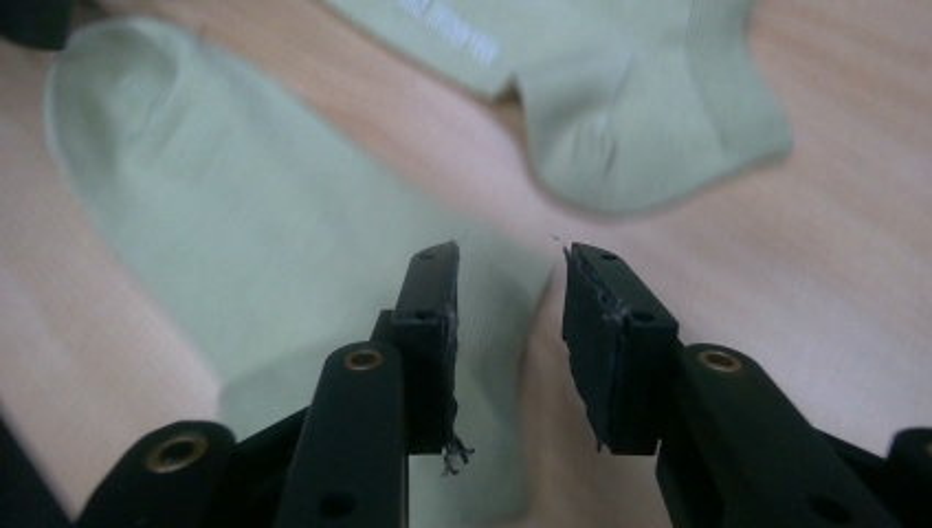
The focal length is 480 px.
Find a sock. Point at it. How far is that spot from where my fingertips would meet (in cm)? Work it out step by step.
Where the fingertips would meet: at (503, 291), depth ≈ 11.2 cm
Sock: at (267, 232), depth ≈ 14.6 cm
Ahead = object depth - fingertip depth = 14.6 - 11.2 = 3.4 cm
Right of the fingertips ≈ -7.0 cm
Down from the fingertips ≈ -1.6 cm
Total distance = √(ahead² + right² + down²) = √(3.4² + (-7.0)² + (-1.6)²) = 7.9 cm
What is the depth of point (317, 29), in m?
0.172
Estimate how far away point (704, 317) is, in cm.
12.6
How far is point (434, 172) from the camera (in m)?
0.148
